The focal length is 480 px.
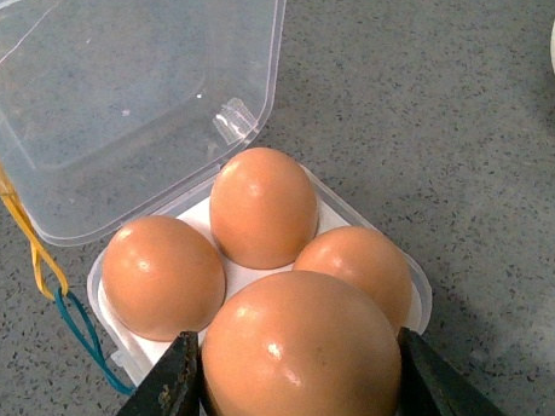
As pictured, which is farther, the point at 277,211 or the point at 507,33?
the point at 507,33

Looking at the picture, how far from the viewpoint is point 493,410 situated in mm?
76

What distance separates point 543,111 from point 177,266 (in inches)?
8.97

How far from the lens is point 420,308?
16.7cm

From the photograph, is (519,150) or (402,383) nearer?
(402,383)

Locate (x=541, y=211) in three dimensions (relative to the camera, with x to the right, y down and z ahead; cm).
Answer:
(12.5, 0.2, 23.7)

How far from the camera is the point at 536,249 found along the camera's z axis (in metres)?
0.223

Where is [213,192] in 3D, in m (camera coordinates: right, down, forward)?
(-0.024, -0.006, 0.181)

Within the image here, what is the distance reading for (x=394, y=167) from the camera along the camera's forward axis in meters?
0.254

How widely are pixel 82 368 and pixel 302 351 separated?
0.138m

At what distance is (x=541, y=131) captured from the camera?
10.56 inches

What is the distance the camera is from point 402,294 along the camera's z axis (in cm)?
15.5

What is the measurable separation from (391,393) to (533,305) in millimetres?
148

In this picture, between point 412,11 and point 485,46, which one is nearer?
point 485,46

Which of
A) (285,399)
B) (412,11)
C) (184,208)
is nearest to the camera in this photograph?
(285,399)

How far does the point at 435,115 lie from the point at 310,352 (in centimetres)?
22.3

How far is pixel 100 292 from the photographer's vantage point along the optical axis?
16.7cm

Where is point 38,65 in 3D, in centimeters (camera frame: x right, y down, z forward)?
(-6.8, -4.1, 13.5)

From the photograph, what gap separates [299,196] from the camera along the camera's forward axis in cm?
17.5

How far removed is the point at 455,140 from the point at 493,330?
0.108m

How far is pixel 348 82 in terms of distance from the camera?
295 mm

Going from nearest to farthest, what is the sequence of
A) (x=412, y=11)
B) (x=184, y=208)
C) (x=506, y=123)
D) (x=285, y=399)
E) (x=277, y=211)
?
(x=285, y=399) < (x=277, y=211) < (x=184, y=208) < (x=506, y=123) < (x=412, y=11)

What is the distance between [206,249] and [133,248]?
2.6 centimetres
